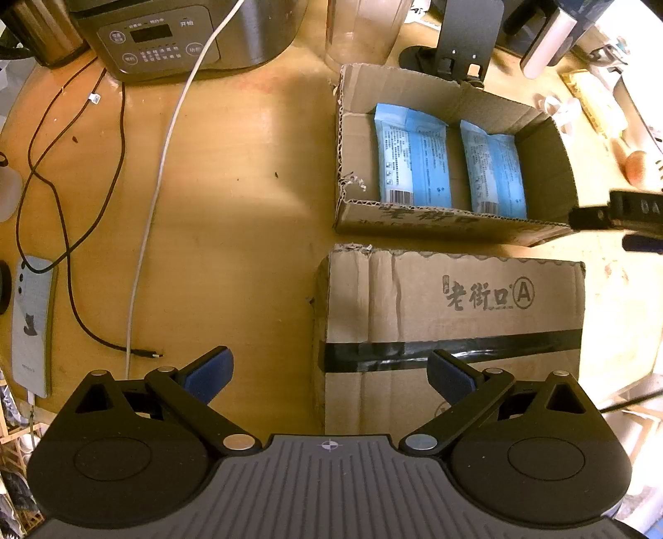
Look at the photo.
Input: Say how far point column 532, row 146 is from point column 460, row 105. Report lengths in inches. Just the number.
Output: 4.0
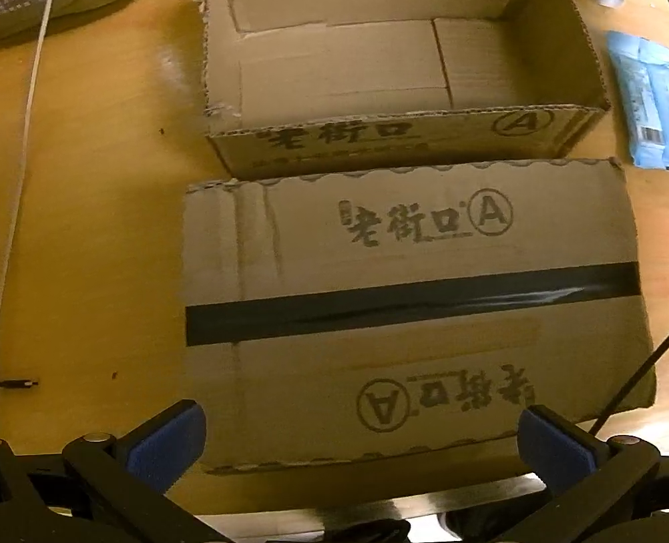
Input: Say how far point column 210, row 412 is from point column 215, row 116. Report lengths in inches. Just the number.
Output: 5.8
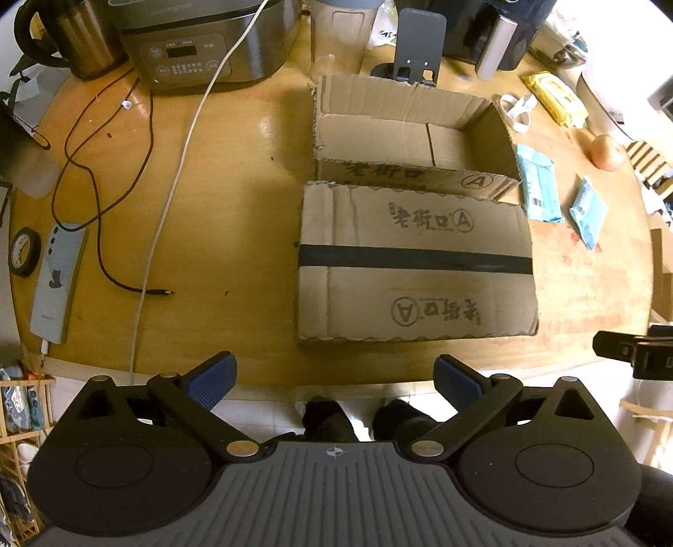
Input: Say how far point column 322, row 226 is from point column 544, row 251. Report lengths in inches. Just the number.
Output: 12.8
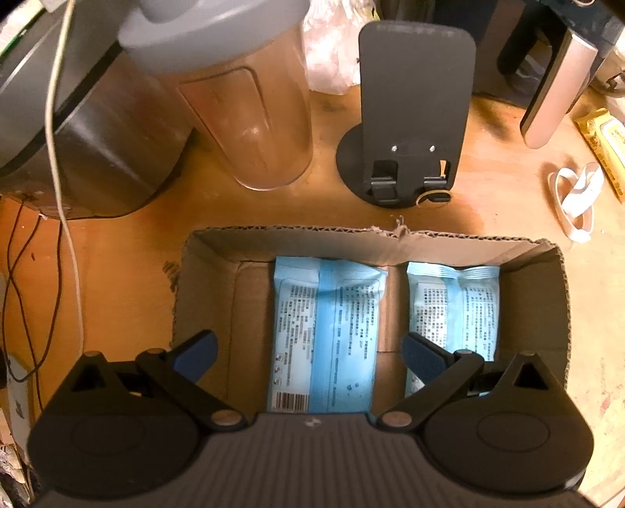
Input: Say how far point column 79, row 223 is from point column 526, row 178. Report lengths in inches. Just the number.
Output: 18.9
